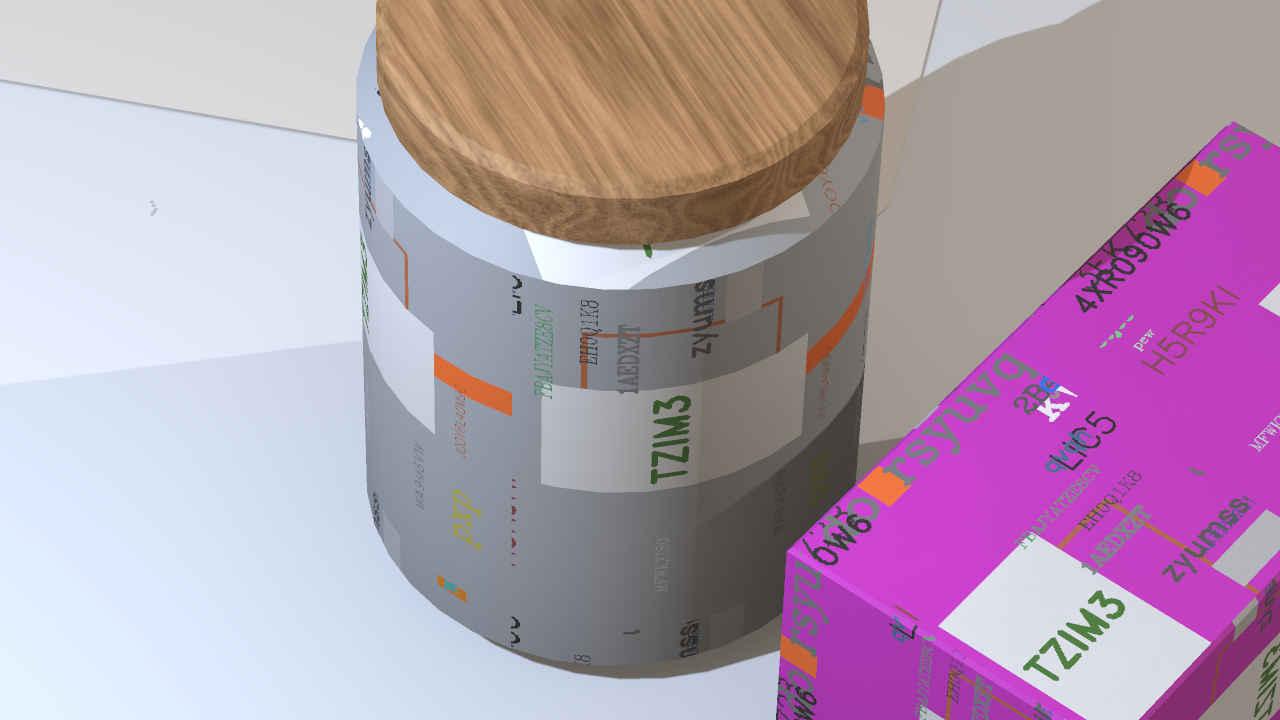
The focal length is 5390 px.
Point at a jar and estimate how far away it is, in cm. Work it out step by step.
Position in the image: (613, 307)
Endpoints: (363, 332), (867, 332)
Size in the image = 867 - 363 = 504 px
Real size ≈ 8.8 cm
Depth = focal length * real size / size in the image = 5390 * 8.8 / 504 = 94.1 cm
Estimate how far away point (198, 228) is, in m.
1.032
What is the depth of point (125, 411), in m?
1.001
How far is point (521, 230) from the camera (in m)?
0.883
